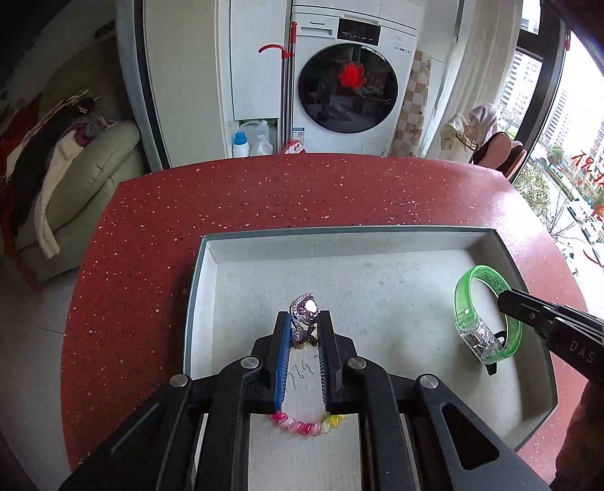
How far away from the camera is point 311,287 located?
178mm

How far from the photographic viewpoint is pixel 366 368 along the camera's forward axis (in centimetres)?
7.4

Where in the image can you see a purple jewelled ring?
(306,308)

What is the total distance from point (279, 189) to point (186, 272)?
0.136 meters

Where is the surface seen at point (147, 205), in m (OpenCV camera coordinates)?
(-0.192, -0.065, 0.234)

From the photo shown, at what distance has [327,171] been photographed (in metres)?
0.281

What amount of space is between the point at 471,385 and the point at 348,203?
0.713 feet

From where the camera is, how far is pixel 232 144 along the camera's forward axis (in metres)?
0.946

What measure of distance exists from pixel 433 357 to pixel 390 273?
81 millimetres

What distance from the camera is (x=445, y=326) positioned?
16.2 centimetres

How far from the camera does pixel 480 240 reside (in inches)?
8.01

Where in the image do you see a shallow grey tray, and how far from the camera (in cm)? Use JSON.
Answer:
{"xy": [340, 241], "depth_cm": 18.3}

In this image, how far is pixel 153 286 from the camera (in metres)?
0.173

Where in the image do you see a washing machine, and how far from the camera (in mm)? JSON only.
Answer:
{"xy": [351, 83], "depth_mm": 841}

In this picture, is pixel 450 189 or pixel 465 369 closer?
pixel 465 369

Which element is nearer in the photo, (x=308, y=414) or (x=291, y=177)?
(x=308, y=414)

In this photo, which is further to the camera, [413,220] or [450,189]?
[450,189]

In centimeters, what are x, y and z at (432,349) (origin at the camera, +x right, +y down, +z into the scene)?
(9.9, 7.0, 15.0)

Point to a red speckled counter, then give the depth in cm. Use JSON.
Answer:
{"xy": [264, 196], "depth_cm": 24.5}

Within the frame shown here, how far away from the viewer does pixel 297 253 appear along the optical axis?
0.615ft
